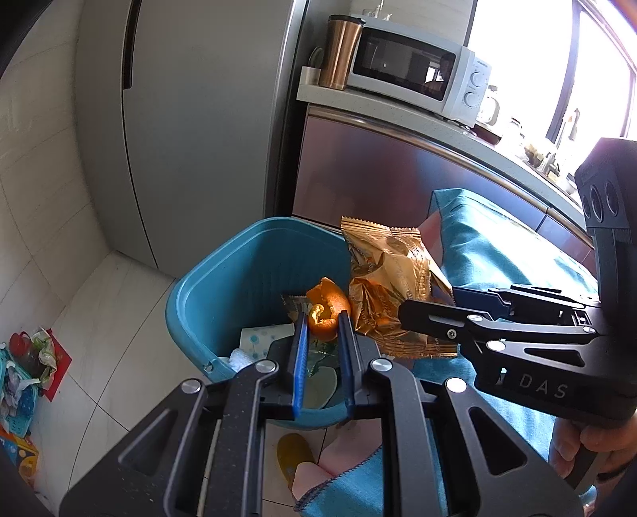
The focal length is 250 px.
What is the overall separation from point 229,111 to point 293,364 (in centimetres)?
53.4

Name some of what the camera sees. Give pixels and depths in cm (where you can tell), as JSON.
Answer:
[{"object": "teal bin", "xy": [223, 278], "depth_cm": 25.2}, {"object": "pale tiled floor", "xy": [104, 318]}, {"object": "yellow slipper", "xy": [297, 457], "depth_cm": 50.5}]

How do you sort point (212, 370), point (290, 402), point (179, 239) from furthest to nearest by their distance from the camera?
point (179, 239)
point (212, 370)
point (290, 402)

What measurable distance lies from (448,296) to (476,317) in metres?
0.047

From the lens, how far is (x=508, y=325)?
0.081m

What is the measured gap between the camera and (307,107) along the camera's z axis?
0.501 meters

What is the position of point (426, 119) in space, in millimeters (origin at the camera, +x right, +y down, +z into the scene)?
(233, -304, 444)

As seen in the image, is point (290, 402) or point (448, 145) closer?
point (290, 402)

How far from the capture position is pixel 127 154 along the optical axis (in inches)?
21.53

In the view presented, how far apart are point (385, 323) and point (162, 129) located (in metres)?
0.682

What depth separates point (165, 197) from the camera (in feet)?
2.062

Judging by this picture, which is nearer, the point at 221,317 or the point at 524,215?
the point at 221,317

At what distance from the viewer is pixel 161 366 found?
2.234 feet

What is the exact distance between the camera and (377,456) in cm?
11.2

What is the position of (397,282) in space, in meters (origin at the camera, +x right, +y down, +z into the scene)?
(0.047, 0.016, 0.147)

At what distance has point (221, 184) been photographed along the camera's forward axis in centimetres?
56.4

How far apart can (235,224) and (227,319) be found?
16.07 inches

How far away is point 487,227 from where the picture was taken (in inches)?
10.87
